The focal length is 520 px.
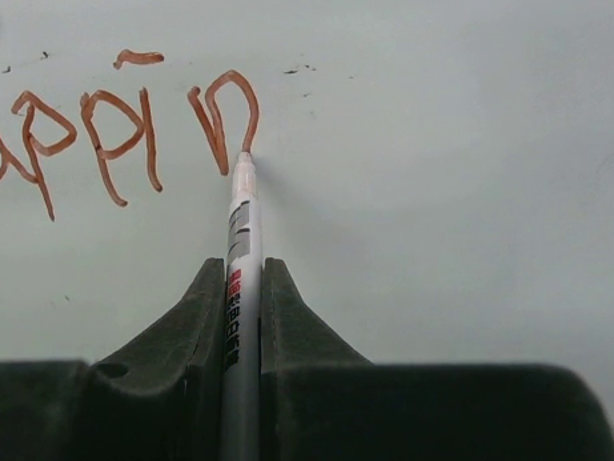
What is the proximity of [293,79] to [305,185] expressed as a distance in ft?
0.13

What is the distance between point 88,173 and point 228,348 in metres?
0.13

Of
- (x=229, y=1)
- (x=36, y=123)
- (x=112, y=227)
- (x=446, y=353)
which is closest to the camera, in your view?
(x=229, y=1)

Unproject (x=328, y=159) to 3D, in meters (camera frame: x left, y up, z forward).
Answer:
(-0.007, 0.026, 0.189)

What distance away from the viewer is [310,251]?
20.7 cm

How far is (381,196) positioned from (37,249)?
5.61 inches

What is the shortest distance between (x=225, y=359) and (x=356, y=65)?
0.12m

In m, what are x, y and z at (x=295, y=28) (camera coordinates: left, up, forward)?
(0.004, 0.066, 0.168)

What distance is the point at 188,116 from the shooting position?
7.25 inches

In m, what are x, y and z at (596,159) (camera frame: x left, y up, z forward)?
(-0.100, 0.025, 0.185)

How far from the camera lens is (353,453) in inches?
1.29

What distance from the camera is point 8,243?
0.21 metres

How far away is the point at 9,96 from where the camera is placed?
18.1 centimetres

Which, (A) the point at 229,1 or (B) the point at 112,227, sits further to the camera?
(B) the point at 112,227

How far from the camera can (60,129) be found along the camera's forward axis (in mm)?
187

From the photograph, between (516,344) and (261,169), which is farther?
(516,344)

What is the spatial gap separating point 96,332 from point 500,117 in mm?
187

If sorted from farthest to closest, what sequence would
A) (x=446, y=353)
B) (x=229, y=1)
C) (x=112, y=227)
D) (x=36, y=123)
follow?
1. (x=446, y=353)
2. (x=112, y=227)
3. (x=36, y=123)
4. (x=229, y=1)

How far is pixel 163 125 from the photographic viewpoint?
186 millimetres

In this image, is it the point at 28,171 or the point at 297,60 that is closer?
the point at 297,60

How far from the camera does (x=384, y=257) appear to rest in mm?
207

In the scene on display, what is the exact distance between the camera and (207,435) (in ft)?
0.21

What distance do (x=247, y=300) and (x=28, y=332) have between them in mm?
166
